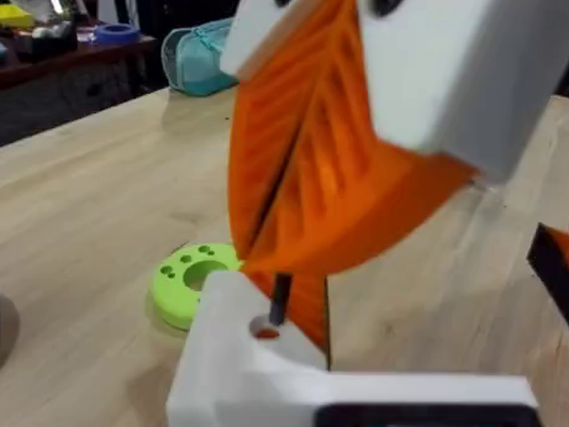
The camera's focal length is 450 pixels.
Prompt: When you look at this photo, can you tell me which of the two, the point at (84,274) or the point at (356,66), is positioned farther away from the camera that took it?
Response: the point at (84,274)

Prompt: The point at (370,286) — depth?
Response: 15.4 inches

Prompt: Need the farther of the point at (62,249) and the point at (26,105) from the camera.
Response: the point at (26,105)

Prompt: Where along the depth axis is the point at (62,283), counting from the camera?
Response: 15.5 inches

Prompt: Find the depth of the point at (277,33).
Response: 5.3 inches

